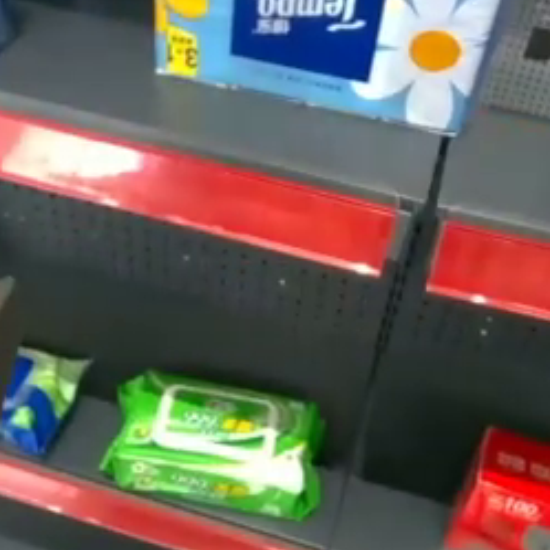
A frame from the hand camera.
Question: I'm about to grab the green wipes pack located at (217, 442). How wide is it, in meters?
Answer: 0.108 m, roughly.

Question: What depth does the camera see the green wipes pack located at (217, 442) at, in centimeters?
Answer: Roughly 65.6 cm from the viewpoint.

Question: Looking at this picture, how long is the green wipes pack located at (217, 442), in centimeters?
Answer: Around 17.2 cm, longest side.

